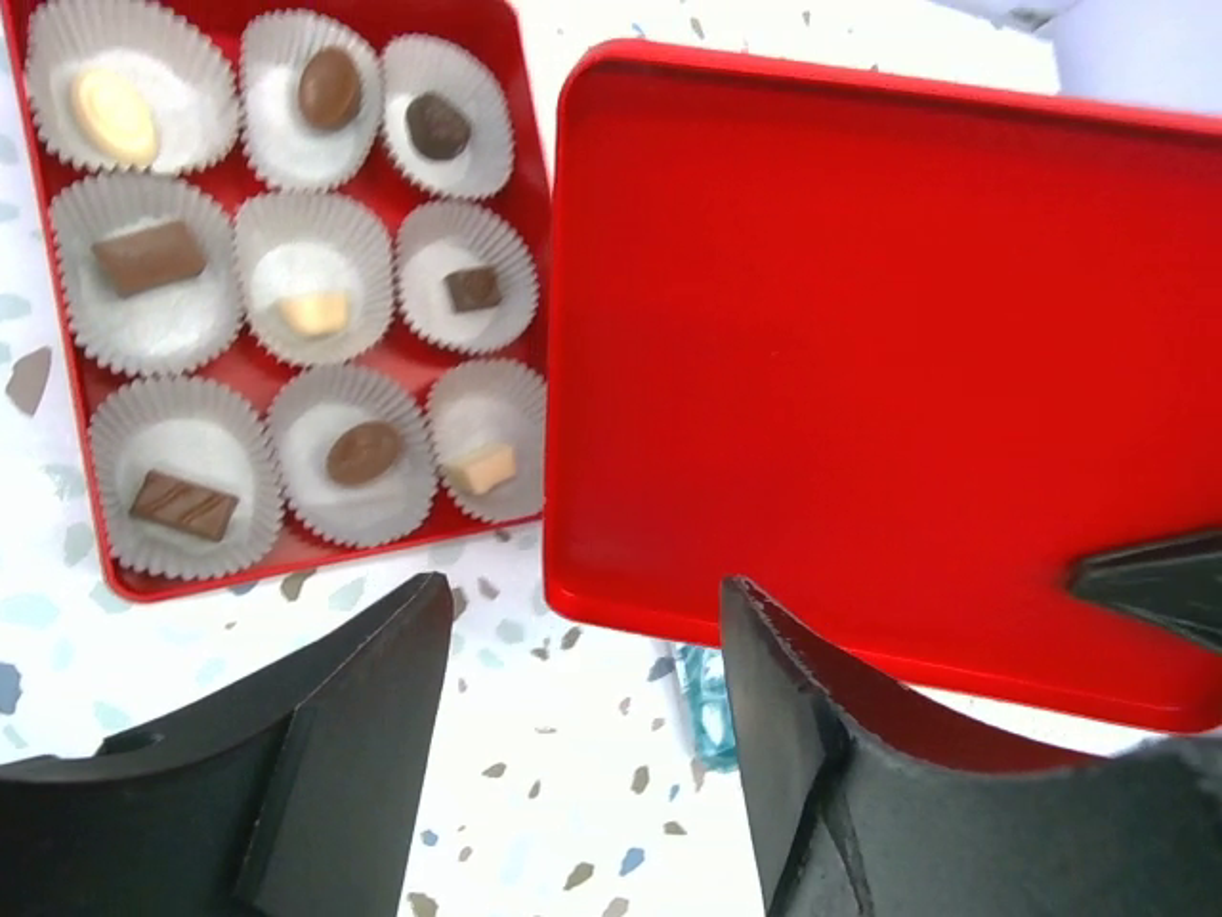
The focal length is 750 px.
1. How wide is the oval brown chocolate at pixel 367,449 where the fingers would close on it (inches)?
1 inch.
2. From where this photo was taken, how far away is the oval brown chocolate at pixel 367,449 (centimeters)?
33 centimeters.
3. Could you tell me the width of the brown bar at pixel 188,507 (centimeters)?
2 centimeters.
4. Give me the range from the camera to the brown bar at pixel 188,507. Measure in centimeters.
30 centimeters.
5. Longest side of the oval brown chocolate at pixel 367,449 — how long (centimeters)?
3 centimeters.
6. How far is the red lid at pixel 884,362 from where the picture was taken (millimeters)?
194 millimeters.
